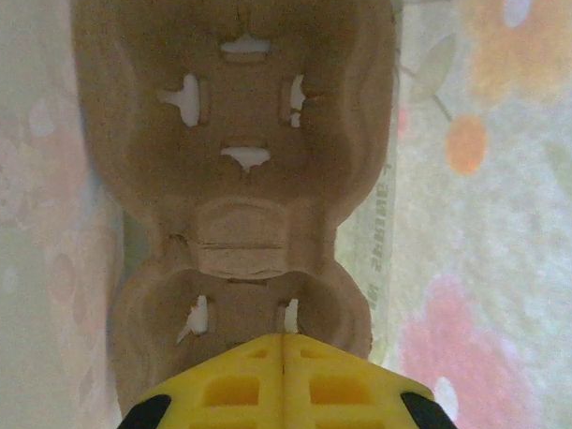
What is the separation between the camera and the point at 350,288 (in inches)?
5.90

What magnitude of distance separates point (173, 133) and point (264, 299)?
9.6cm

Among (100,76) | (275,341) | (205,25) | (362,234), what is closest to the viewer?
(275,341)

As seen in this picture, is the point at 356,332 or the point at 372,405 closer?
the point at 372,405

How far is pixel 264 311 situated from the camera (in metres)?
0.198

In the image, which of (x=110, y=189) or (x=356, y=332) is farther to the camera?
(x=356, y=332)

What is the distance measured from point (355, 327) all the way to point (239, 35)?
0.133 m

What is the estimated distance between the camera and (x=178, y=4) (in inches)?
5.16

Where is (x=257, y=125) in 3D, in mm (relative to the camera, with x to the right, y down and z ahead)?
(-13, -41, 172)

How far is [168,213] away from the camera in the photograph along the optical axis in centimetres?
13.6

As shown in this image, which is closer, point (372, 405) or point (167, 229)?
point (372, 405)

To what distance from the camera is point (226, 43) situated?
16.1 centimetres

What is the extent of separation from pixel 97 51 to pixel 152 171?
0.143ft

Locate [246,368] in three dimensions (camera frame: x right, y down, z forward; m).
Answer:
(-0.008, 0.030, 0.072)

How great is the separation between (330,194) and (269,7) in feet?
0.247

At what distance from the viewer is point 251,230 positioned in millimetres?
138

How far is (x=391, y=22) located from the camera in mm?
125

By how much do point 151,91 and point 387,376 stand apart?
12.2 cm

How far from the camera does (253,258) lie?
0.141 m

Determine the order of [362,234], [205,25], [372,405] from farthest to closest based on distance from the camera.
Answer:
[362,234] > [205,25] > [372,405]

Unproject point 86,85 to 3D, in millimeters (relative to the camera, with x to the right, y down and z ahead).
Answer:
(-66, -42, 119)

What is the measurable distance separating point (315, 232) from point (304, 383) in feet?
0.260

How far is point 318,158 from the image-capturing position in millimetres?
158
